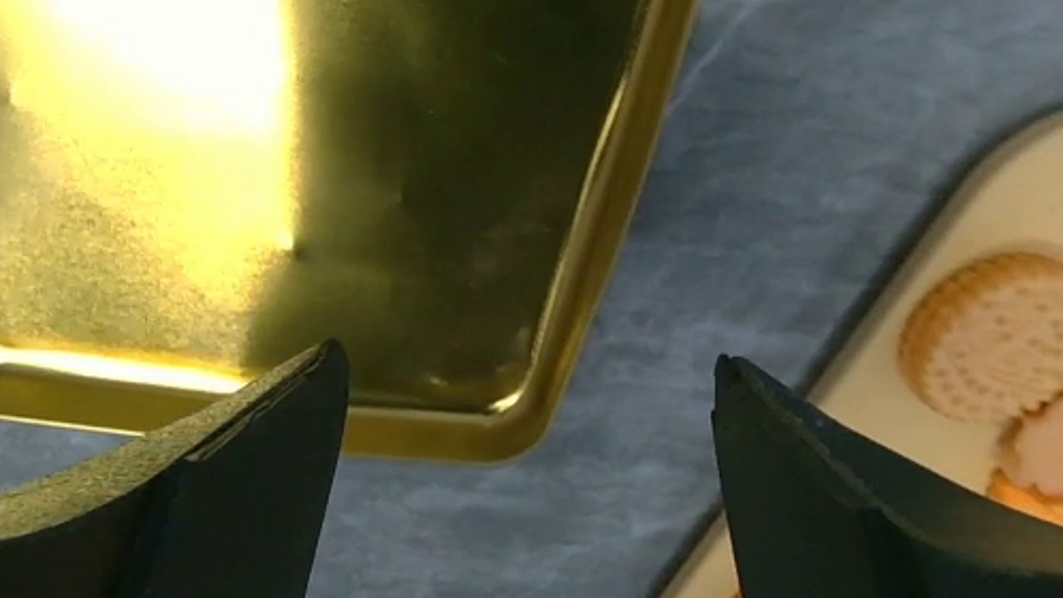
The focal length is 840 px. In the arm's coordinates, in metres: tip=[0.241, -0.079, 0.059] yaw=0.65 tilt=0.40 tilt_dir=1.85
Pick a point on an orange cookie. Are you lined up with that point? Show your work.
Orange cookie: pixel (1006, 329)
Spot straight below the gripper: (506, 247)
Error right in the image ~ 0.121 m
Error up in the image ~ -0.023 m
Image right, in the arm's axes = (cos(yaw), sin(yaw)) = (cos(0.65), sin(0.65)) = (0.796, 0.605)
Image up, in the arm's axes = (-sin(yaw), cos(yaw)) = (-0.605, 0.796)
Move = error right * image right + error up * image up = 0.121 * (0.796, 0.605) + (-0.023) * (-0.605, 0.796) = (0.110, 0.055) m
New position = tip + move = (0.241, -0.079) + (0.110, 0.055) = (0.351, -0.024) m
Length of the move = sqrt(0.110**2 + 0.055**2) = 0.123 m
Lined up (within 0.02 m)? 0.123 >= 0.02, so no
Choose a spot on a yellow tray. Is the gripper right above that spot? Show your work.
Yellow tray: pixel (280, 52)
Spot straight below the gripper: (506, 247)
Error right in the image ~ -0.043 m
Error up in the image ~ 0.045 m
Image right, in the arm's axes = (cos(yaw), sin(yaw)) = (cos(0.65), sin(0.65)) = (0.796, 0.605)
Image up, in the arm's axes = (-sin(yaw), cos(yaw)) = (-0.605, 0.796)
Move = error right * image right + error up * image up = -0.043 * (0.796, 0.605) + 0.045 * (-0.605, 0.796) = (-0.061, 0.010) m
New position = tip + move = (0.241, -0.079) + (-0.061, 0.010) = (0.180, -0.069) m
Length of the move = sqrt((-0.061)**2 + 0.010**2) = 0.062 m
Lined up (within 0.02 m)? 0.062 >= 0.02, so no
